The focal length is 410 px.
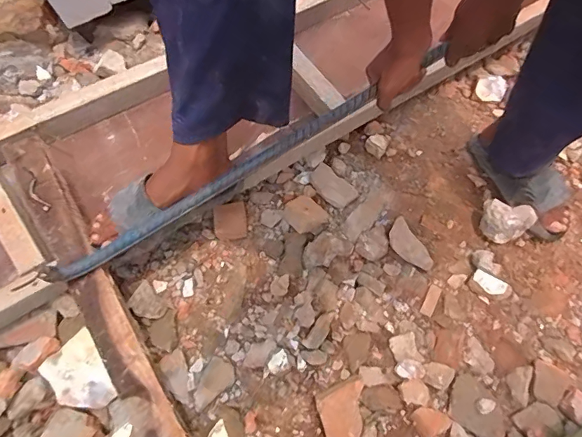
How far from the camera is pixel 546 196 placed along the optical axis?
73.8cm

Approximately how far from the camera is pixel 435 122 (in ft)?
2.875

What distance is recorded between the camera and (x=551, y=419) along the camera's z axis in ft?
2.012

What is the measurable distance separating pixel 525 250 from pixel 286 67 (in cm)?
54.8

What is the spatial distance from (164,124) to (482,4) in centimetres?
56.3

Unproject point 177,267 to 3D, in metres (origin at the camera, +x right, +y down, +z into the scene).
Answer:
(-0.198, 0.085, 0.727)

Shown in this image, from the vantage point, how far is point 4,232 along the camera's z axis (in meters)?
0.631

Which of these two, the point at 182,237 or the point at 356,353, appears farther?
the point at 182,237

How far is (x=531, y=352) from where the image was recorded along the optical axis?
0.669 m

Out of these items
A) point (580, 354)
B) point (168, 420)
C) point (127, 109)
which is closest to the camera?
point (168, 420)

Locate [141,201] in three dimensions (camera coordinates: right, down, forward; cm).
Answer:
(-22.0, -2.5, 61.0)

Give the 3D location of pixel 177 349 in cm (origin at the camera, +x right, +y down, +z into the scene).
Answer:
(-18.2, 21.1, 66.8)

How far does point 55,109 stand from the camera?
2.336 ft

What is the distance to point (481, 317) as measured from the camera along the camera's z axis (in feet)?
2.293

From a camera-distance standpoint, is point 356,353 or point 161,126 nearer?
point 356,353

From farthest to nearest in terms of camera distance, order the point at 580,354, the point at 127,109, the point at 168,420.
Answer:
the point at 127,109
the point at 580,354
the point at 168,420

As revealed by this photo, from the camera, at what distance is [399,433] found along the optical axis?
61.6cm

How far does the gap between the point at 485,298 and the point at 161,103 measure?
0.693m

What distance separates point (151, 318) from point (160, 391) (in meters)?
0.147

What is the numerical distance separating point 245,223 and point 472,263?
1.362 ft

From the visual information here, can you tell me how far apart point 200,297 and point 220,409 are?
0.180 meters

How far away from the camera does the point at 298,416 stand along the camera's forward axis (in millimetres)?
628

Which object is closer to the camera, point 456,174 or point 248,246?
point 248,246
